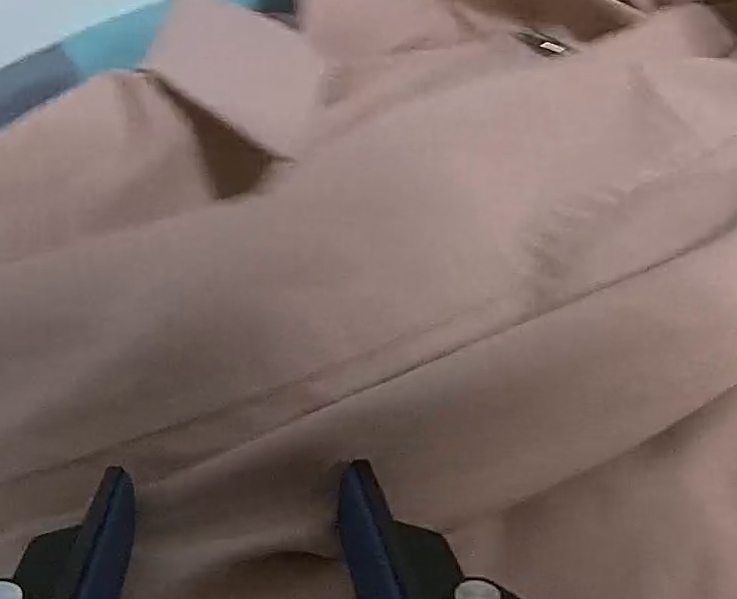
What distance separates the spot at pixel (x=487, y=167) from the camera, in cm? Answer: It's about 16.8 cm away.
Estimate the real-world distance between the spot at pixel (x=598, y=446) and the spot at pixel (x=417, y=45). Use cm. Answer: I get 20.4 cm.
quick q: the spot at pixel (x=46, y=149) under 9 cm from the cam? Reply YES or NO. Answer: NO
